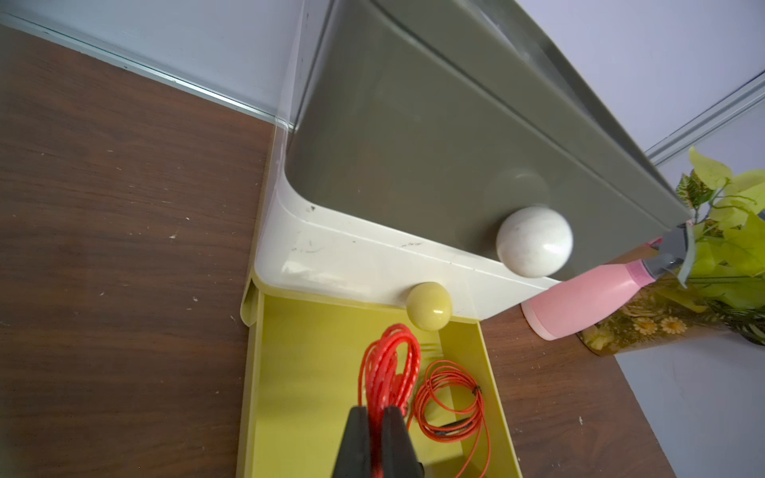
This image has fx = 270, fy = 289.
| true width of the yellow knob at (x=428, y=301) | 27 mm |
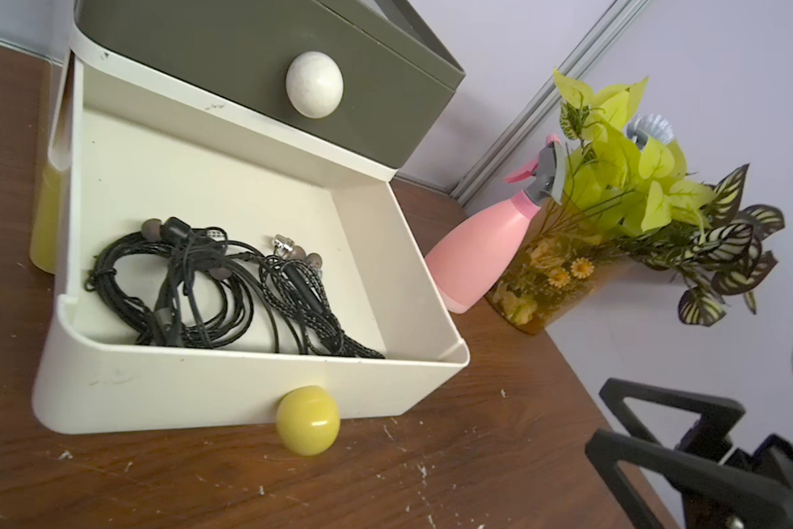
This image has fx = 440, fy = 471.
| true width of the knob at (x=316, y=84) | 29 mm |
